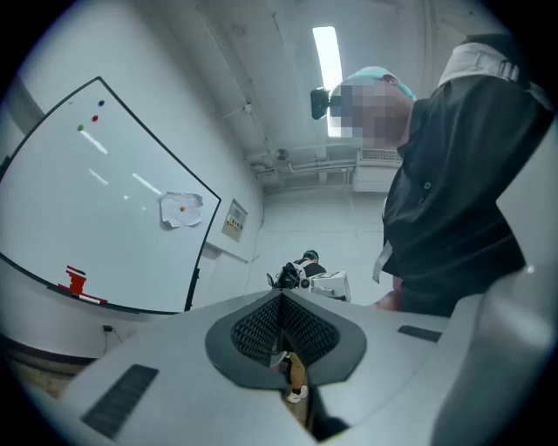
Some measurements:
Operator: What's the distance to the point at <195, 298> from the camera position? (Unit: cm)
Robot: 124.4 cm
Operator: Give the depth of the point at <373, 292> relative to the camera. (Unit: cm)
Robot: 148.6 cm
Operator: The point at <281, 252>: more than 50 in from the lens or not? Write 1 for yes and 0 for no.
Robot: 1
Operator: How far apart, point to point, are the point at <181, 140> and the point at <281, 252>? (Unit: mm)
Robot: 1995 mm
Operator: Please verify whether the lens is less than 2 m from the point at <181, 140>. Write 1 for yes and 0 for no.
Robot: 1
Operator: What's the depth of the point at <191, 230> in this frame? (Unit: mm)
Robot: 744 mm
